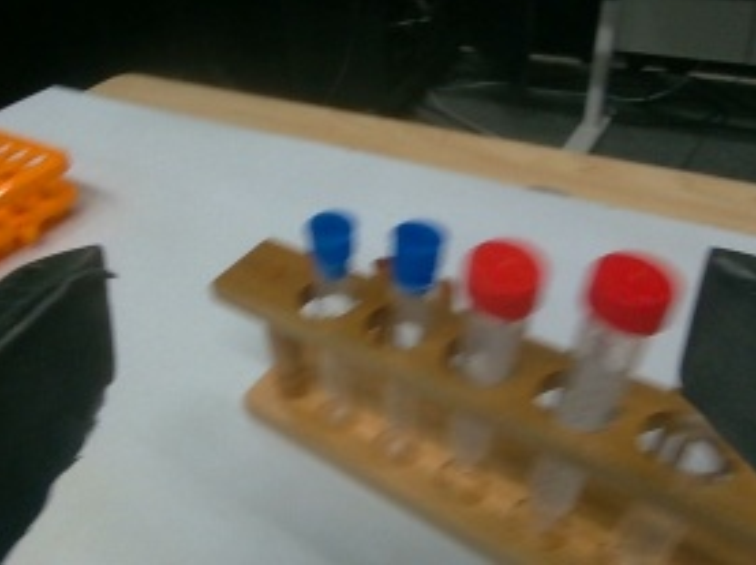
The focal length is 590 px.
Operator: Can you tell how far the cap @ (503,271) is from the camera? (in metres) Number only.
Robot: 0.151
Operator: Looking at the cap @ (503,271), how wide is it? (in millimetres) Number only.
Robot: 17
